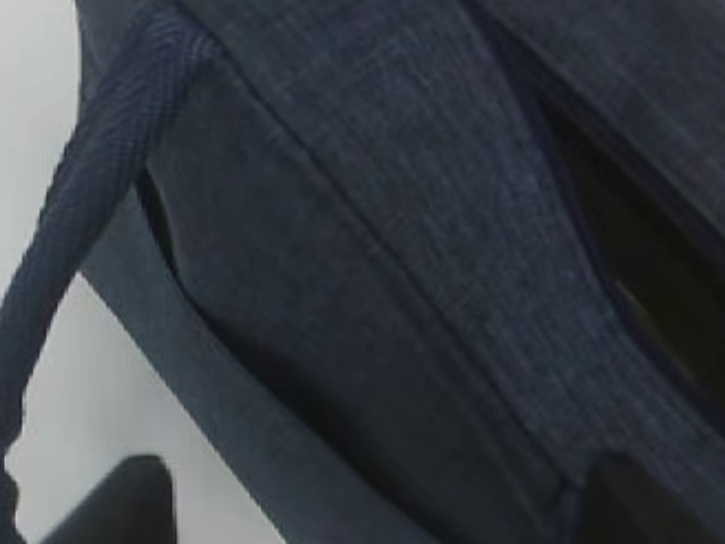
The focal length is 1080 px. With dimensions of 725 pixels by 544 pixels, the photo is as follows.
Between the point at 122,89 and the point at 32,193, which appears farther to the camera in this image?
the point at 32,193

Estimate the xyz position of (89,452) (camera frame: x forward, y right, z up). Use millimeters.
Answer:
(343, -86, -56)

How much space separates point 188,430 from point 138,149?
0.576ft

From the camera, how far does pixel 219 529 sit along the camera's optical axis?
34.4 centimetres

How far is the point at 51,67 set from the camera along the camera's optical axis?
1.233 ft

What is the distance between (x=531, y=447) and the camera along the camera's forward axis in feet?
0.593

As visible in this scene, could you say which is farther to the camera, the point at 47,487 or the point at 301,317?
the point at 47,487

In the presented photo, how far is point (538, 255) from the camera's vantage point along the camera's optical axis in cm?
18.7

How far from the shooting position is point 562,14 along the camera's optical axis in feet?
0.715

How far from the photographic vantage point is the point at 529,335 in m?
0.183

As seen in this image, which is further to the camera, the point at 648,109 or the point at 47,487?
the point at 47,487

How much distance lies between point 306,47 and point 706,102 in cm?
8.5

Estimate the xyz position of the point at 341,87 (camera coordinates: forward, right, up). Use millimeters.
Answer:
(188, -4, 32)

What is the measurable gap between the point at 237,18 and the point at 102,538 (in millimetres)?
114

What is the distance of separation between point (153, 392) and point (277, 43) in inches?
7.39

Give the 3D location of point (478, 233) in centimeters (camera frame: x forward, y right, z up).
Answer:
(18.6, 2.0, 0.7)

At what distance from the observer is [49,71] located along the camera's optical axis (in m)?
0.375

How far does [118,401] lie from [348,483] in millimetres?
133

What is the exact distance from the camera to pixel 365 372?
0.681 feet

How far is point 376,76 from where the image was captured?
190 mm

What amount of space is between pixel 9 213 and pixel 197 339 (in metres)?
0.127
